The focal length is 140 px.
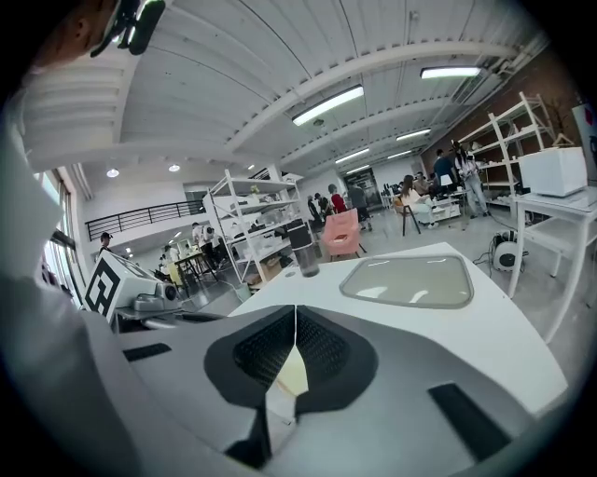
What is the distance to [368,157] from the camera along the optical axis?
196.24 inches

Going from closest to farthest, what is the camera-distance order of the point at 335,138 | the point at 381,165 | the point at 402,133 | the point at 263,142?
the point at 263,142 < the point at 335,138 < the point at 402,133 < the point at 381,165

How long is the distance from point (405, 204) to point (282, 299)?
3.131 m

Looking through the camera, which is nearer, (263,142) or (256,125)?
(256,125)

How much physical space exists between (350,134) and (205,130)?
3801 mm

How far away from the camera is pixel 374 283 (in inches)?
15.56

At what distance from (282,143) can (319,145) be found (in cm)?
106.1

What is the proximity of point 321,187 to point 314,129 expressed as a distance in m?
2.638

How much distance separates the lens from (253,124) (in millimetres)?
2026

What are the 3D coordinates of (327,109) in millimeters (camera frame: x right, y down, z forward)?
(491, -2041, 1793)

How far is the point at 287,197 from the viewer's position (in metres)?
3.969

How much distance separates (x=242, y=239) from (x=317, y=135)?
10.776 ft

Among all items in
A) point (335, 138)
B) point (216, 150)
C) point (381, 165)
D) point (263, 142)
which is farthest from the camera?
point (381, 165)

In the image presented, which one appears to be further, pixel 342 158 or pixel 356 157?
pixel 356 157

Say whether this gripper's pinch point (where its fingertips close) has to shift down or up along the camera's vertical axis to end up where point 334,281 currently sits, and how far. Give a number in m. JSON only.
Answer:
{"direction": "down", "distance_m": 0.119}

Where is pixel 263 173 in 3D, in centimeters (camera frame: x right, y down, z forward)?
(-178.7, -328.7, 698.6)

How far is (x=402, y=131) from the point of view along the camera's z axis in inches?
144.89

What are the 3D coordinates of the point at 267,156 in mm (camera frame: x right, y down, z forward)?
(-848, -2225, 3623)

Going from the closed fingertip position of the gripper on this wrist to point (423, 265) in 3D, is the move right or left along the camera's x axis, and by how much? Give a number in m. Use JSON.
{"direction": "right", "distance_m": 0.417}

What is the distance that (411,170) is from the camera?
4.477m

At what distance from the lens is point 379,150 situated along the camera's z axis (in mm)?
4724

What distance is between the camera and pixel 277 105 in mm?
1742

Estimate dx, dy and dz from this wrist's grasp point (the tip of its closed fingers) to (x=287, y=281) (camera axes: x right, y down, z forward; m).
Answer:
(-0.038, 0.161, 0.530)

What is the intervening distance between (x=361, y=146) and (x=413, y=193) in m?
3.490

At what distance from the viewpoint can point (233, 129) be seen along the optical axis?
2110 mm

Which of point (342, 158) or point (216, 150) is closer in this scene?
point (216, 150)

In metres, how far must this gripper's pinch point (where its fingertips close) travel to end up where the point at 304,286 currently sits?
0.466
